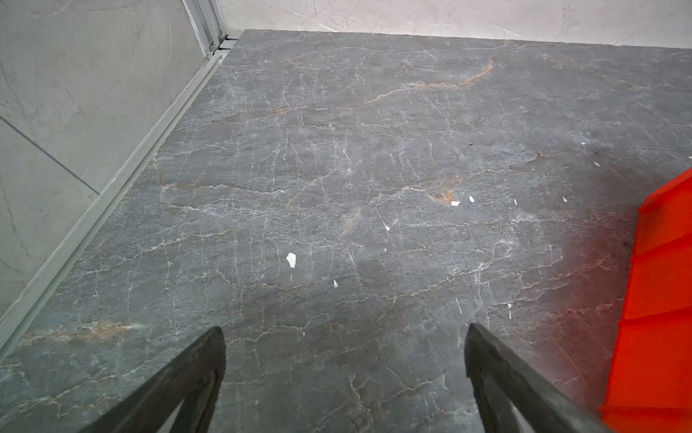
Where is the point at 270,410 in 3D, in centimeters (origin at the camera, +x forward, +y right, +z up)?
(12.1, -3.7, -9.5)

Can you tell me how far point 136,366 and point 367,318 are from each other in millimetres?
130

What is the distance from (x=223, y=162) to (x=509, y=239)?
0.772ft

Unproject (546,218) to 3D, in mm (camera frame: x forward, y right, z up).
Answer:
(180, 150, -8)

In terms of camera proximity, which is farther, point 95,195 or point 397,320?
point 95,195

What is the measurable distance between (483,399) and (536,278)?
109mm

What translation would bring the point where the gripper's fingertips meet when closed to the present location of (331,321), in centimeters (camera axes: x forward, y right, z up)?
(4.9, -0.7, -1.3)

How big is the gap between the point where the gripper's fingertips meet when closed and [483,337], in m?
0.051

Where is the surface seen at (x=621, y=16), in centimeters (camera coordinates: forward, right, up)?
(33.5, 38.5, 24.7)

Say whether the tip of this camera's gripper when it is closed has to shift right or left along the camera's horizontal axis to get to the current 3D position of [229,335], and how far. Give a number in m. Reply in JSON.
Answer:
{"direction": "left", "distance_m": 0.066}

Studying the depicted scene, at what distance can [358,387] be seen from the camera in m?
0.126

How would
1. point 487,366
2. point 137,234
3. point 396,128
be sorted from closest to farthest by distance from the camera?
point 487,366
point 137,234
point 396,128

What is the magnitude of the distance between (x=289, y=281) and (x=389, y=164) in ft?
0.400

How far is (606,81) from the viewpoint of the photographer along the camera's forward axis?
10.96 inches

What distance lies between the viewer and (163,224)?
181mm

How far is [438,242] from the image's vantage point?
0.170 metres

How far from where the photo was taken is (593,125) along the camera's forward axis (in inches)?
9.31

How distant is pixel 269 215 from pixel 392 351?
0.119 m

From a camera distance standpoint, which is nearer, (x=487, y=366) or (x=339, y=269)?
(x=487, y=366)

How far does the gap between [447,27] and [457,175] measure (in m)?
0.290

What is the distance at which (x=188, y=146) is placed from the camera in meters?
0.227

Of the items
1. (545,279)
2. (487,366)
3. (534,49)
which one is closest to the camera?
(487,366)

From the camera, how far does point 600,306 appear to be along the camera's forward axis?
0.478ft

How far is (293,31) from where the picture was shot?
1.180ft

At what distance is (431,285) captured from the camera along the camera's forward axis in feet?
0.505

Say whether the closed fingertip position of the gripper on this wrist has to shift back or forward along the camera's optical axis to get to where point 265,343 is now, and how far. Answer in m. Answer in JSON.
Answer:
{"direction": "forward", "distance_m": 0.043}

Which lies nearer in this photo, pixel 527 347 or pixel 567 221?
pixel 527 347
